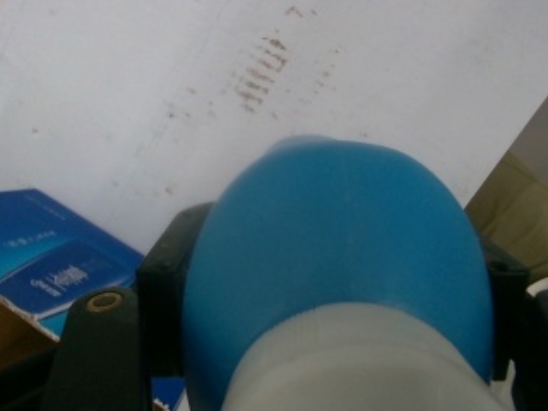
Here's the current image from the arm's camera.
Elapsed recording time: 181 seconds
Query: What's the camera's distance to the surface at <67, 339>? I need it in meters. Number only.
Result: 0.061
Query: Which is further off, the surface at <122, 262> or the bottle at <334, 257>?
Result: surface at <122, 262>
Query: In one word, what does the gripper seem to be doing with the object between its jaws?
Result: Holding
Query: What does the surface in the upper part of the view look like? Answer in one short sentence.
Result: It is a plain white surface with some brownish marks on it.
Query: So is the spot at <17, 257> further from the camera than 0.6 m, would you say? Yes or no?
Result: no
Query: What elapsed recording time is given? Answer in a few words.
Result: 181 seconds
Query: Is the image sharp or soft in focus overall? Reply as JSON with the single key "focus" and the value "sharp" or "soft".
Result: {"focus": "soft"}
